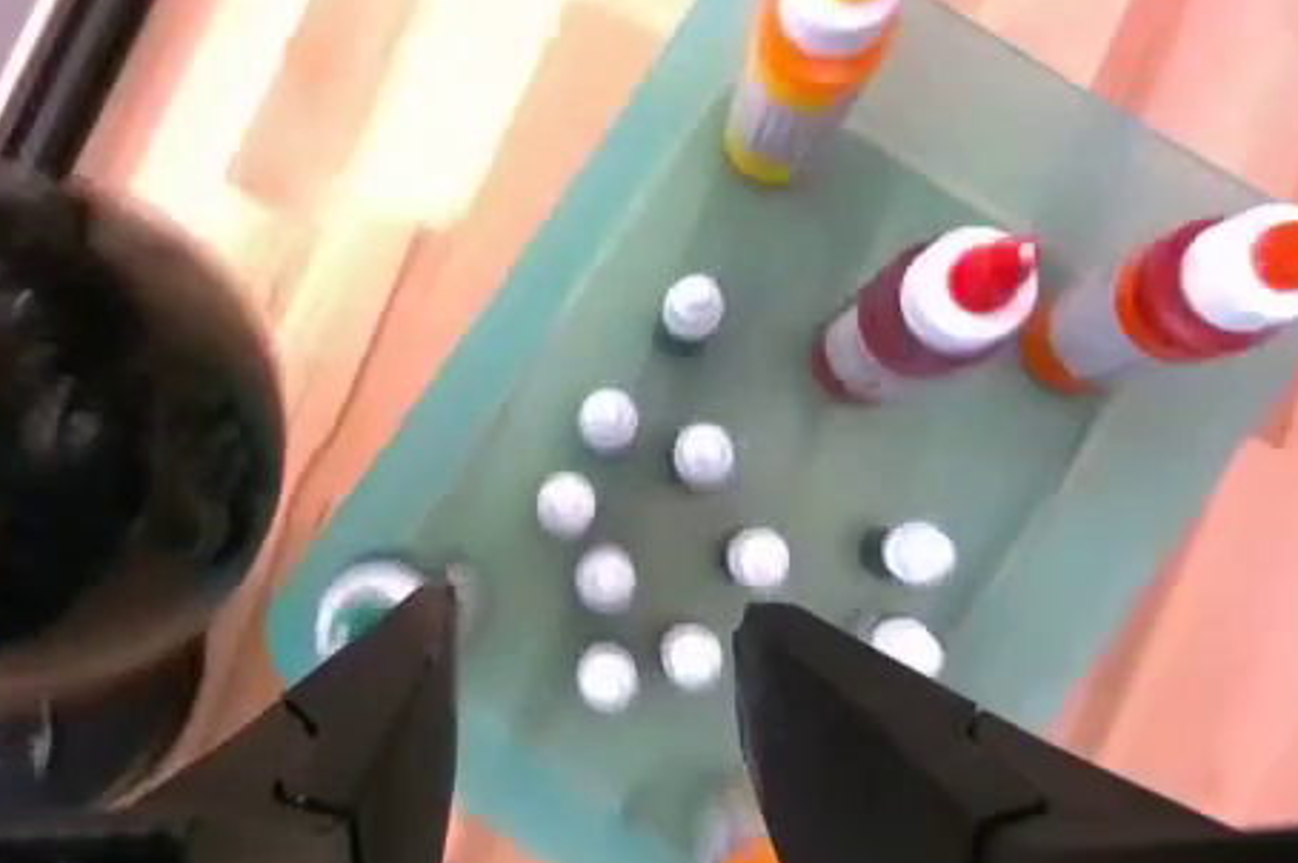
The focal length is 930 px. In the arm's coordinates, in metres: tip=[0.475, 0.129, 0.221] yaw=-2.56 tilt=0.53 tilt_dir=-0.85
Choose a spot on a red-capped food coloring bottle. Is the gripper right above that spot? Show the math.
Red-capped food coloring bottle: pixel (1242, 272)
Going straight down, the gripper lands at: (608, 629)
Error right in the picture ≈ 0.145 m
Error up in the picture ≈ 0.078 m
Picture right, in the arm's axes = (cos(yaw), sin(yaw)) = (cos(-2.56), sin(-2.56)) = (-0.836, -0.549)
Picture up, in the arm's axes = (-sin(yaw), cos(yaw)) = (0.549, -0.836)
Move = error right × picture right + error up × picture up = 0.145 × (-0.836, -0.549) + 0.078 × (0.549, -0.836) = (-0.078, -0.145) m
Goal = tip + move = (0.475, 0.129) + (-0.078, -0.145) = (0.397, -0.016) m
Distance to move = √((-0.078)² + (-0.145)²) = 0.165 m
Lined up (within 0.02 m)? 0.165 ≥ 0.02, so no
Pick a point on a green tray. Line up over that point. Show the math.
Green tray: pixel (1064, 484)
Going straight down, the gripper lands at: (608, 629)
Error right in the picture ≈ 0.149 m
Error up in the picture ≈ 0.045 m
Picture right, in the arm's axes = (cos(yaw), sin(yaw)) = (cos(-2.56), sin(-2.56)) = (-0.836, -0.549)
Picture up, in the arm's axes = (-sin(yaw), cos(yaw)) = (0.549, -0.836)
Move = error right × picture right + error up × picture up = 0.149 × (-0.836, -0.549) + 0.045 × (0.549, -0.836) = (-0.100, -0.119) m
Goal = tip + move = (0.475, 0.129) + (-0.100, -0.119) = (0.375, 0.010) m
Distance to move = √((-0.100)² + (-0.119)²) = 0.155 m
Lined up before moving (within 0.02 m)? 0.155 ≥ 0.02, so no
